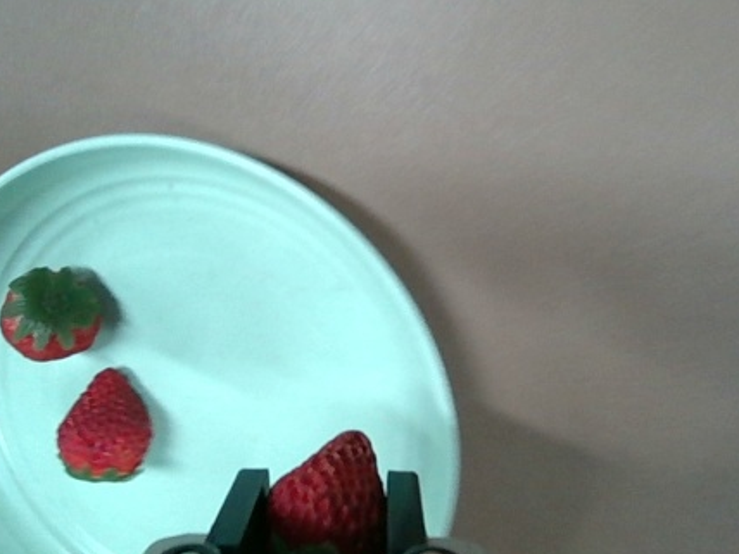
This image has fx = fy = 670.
**Question:** If I pad the canvas so the red strawberry at (x=104, y=437) ends up centred, which side needs the extra padding, right or left?
**Answer:** left

**Question:** If the robot was trying to centre the red strawberry at (x=104, y=437), did its aim overshoot to the right?
**Answer:** yes

